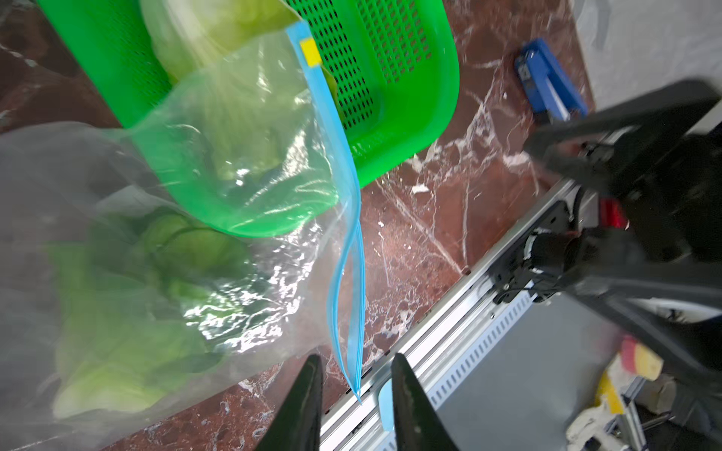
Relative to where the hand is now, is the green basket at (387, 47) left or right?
right

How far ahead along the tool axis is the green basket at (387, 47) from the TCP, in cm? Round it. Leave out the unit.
27

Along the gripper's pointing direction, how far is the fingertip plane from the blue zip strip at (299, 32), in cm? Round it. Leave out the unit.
13

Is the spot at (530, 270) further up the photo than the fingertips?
yes

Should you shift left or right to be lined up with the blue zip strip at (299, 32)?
left

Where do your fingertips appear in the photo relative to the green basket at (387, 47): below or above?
below

